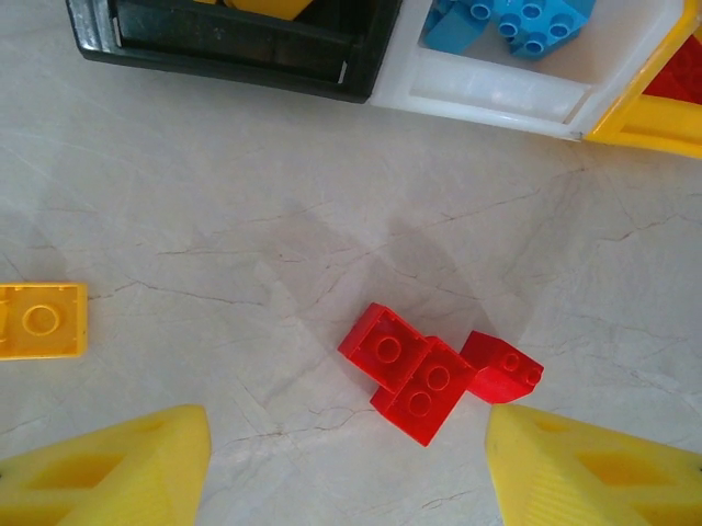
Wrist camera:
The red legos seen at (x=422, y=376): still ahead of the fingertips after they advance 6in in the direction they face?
No
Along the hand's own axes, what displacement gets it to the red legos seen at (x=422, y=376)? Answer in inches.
Right: 1.5in / down: 2.9in / forward: 4.1in
